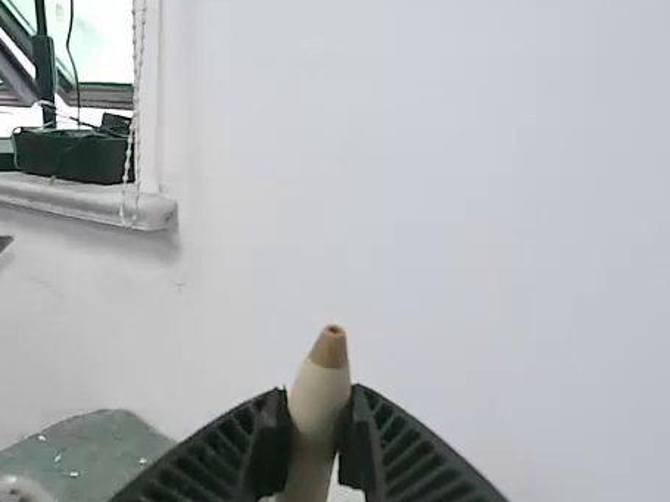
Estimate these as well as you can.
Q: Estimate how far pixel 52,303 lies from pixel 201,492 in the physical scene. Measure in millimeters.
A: 863
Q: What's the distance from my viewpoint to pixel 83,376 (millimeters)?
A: 879
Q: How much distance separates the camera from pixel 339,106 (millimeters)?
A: 585
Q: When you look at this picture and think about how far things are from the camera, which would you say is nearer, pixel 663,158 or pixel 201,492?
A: pixel 201,492
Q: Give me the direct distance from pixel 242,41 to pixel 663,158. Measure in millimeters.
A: 378
